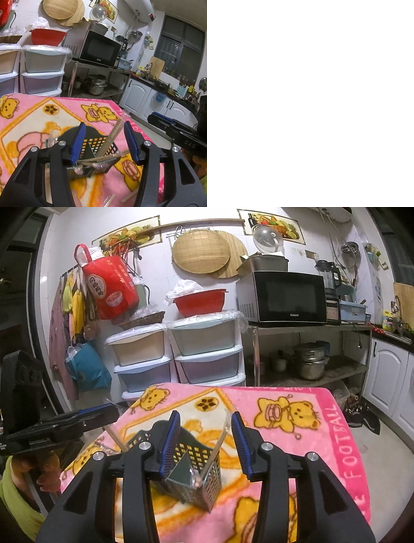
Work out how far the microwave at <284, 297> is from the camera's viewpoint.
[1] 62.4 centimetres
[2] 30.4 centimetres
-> 1
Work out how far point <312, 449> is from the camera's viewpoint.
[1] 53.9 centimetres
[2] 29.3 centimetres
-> 2
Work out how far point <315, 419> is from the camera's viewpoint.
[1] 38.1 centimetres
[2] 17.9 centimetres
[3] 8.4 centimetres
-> 1
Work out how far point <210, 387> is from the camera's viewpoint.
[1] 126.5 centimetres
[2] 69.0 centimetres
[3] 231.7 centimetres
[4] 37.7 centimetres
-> 2
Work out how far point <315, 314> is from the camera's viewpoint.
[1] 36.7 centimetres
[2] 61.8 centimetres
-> 2
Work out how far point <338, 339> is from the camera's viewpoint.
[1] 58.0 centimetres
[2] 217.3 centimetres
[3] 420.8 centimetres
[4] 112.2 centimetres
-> 4
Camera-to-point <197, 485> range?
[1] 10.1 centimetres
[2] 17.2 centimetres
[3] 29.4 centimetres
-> 2
